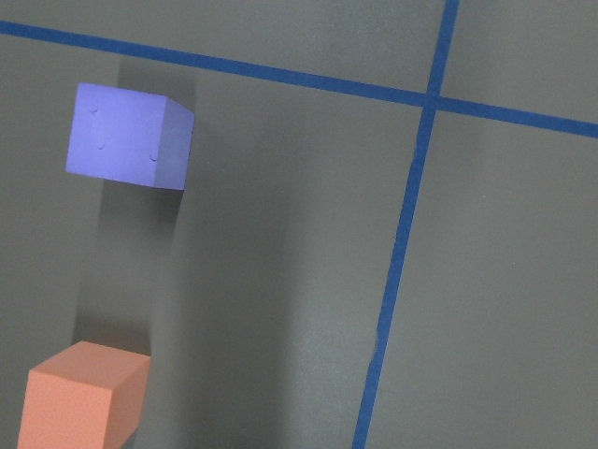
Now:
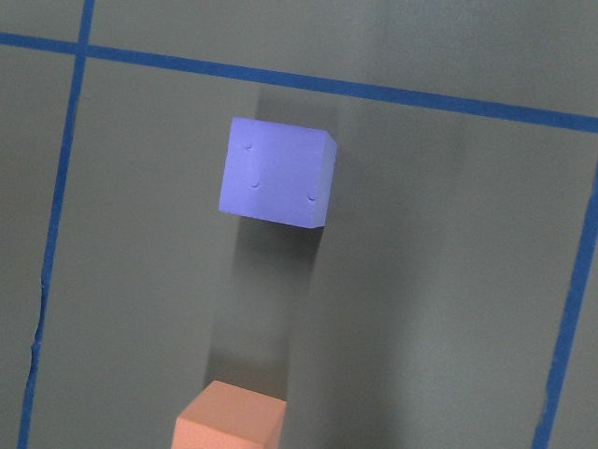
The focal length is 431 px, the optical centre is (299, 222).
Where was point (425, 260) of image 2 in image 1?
[275, 220]
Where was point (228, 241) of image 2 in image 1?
[92, 206]
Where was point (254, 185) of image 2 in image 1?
[100, 146]
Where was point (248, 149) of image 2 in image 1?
[93, 112]
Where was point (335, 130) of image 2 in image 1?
[193, 100]
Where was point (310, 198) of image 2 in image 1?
[152, 159]
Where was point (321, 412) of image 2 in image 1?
[184, 365]
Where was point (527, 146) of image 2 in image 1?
[360, 117]
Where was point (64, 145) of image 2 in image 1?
out of view
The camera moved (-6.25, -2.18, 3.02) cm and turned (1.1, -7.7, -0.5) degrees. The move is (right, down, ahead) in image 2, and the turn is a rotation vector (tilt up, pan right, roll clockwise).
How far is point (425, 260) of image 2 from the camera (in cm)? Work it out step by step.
Same point in image 1: (275, 220)
Lens distortion: small
Corrected for the turn = (275, 220) rotated by (-1.1, 7.7, 0.5) degrees = (333, 228)
Shift in x = 333 − 425 = -92 px
Pixels from centre = 333 − 299 = 34 px
Depth = (focal length × move right − pixels from centre × move ahead) ÷ shift = (431 × (-6.25) − 34 × 3.02) ÷ (-92) = (-2693.75 − 102.68) ÷ (-92) = -2796.43 ÷ (-92) = 30.4 cm
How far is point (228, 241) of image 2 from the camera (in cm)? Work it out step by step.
Same point in image 1: (92, 206)
Lens distortion: small
Corrected for the turn = (92, 206) rotated by (-1.1, 7.7, 0.5) degrees = (160, 213)
Shift in x = 160 − 228 = -68 px
Pixels from centre = 160 − 299 = -139 px
Depth = (focal length × move right − pixels from centre × move ahead) ÷ shift = (431 × (-6.25) − (-139) × 3.02) ÷ (-68) = (-2693.75 − (-419.78)) ÷ (-68) = -2273.97 ÷ (-68) = 33.4 cm
